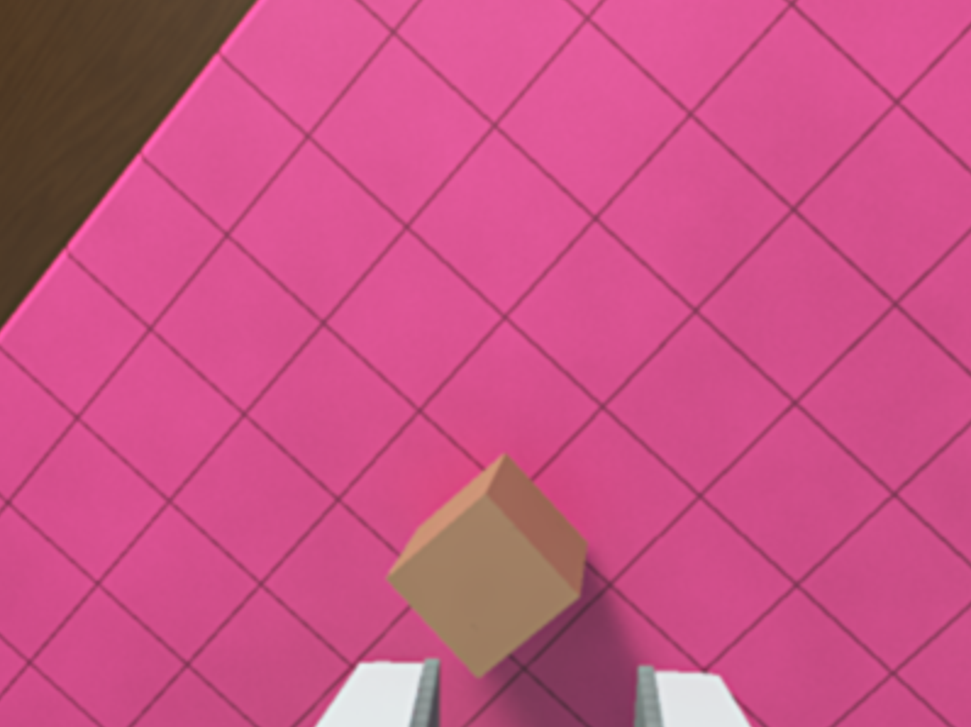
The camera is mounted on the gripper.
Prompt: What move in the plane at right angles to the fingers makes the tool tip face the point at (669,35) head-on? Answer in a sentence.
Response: You'd go 0.8 inches right and 2.8 inches up.

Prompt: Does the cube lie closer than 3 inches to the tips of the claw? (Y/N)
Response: Y.

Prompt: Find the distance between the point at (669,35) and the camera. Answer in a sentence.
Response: I'd estimate 6.3 inches.

